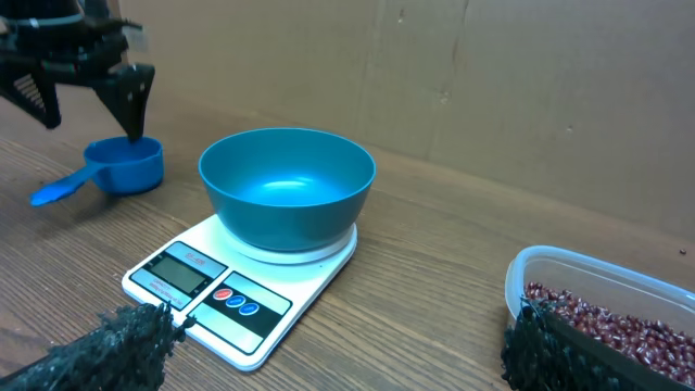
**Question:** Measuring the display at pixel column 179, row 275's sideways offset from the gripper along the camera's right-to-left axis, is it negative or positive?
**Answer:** Positive

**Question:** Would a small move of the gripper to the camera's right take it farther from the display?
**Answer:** Yes

